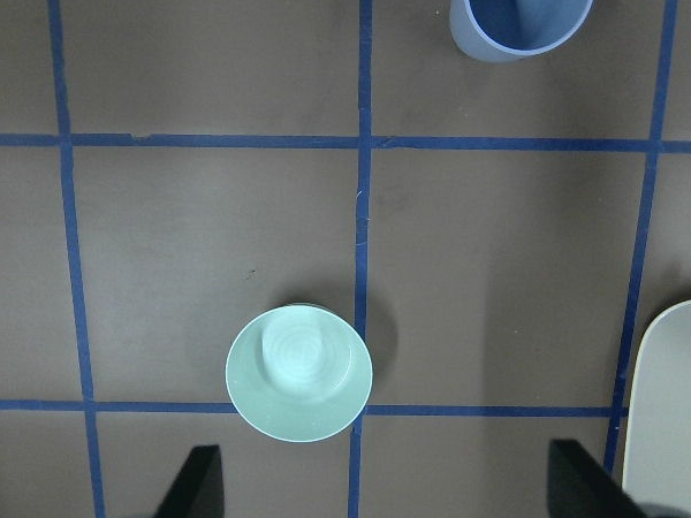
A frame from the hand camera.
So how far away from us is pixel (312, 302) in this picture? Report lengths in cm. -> 47
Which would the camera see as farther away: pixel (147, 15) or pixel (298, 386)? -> pixel (298, 386)
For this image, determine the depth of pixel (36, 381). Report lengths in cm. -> 48
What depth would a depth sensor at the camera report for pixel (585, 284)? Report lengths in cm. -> 47
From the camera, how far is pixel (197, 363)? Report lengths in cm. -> 48
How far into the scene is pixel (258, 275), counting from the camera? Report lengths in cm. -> 46
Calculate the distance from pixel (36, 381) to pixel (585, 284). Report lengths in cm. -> 50
